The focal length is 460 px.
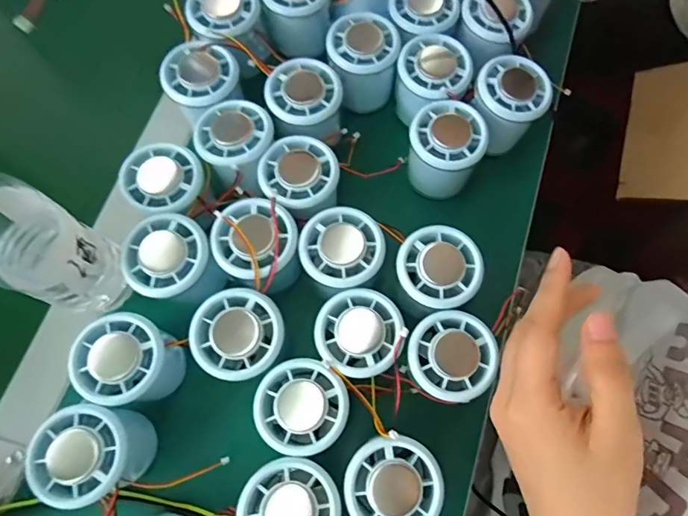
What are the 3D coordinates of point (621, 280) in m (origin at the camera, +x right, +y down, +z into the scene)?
(0.303, 0.024, 0.482)

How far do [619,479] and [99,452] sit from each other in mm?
280

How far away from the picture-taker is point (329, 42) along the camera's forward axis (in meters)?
0.367

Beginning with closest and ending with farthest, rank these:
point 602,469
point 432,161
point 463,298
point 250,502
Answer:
point 602,469
point 250,502
point 463,298
point 432,161

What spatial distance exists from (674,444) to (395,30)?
353 millimetres

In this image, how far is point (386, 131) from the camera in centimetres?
41.6

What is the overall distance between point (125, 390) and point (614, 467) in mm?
274

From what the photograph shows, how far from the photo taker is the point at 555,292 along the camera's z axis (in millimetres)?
225

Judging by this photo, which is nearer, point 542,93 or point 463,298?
point 463,298

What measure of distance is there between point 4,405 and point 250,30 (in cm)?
33.6

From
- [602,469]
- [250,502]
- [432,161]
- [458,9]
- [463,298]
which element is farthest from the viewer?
[458,9]

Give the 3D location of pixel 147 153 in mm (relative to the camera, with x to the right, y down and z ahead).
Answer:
(-141, -75, 341)

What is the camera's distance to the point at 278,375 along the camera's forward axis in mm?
286

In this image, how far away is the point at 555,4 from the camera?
0.435m

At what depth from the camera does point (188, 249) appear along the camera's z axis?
1.017 feet

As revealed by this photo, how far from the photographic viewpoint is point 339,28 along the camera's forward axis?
0.368 metres

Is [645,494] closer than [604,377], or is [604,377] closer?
[604,377]

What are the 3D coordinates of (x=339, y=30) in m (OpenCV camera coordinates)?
(-0.003, -0.179, 0.368)

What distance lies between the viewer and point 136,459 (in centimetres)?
30.6

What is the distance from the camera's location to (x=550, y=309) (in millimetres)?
222

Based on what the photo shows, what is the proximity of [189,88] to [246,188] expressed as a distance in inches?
3.48

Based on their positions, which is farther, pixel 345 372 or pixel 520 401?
pixel 345 372

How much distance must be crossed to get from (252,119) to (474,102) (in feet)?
0.553
